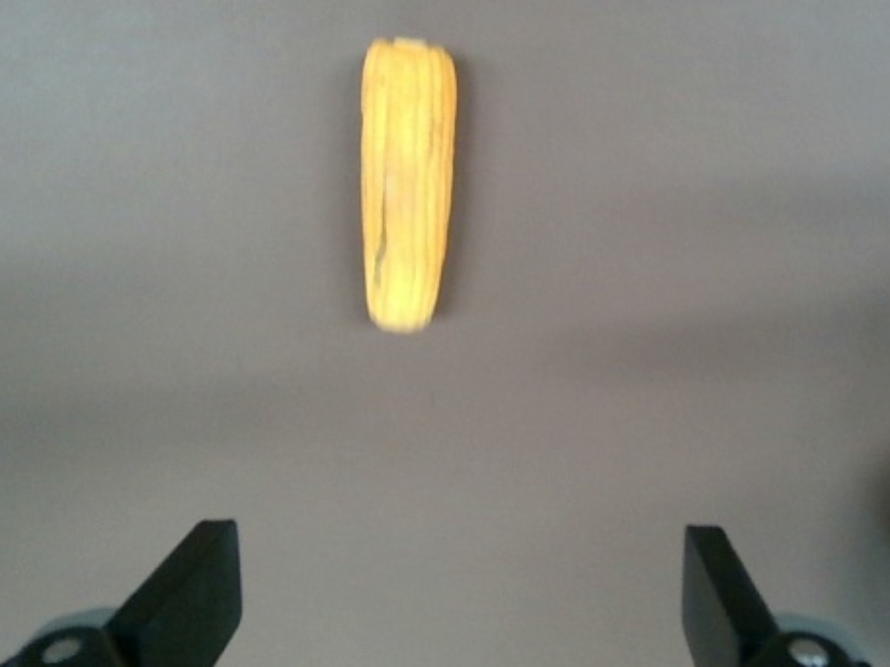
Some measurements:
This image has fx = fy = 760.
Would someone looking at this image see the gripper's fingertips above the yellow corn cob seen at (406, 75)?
No.
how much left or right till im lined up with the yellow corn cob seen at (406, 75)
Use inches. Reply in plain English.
The sideways correction needed to align the end effector with the yellow corn cob is 1.7 in to the left.
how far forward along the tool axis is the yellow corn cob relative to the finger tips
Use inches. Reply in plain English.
Along where the gripper points, the separation between its tips and the yellow corn cob is 9.1 in.
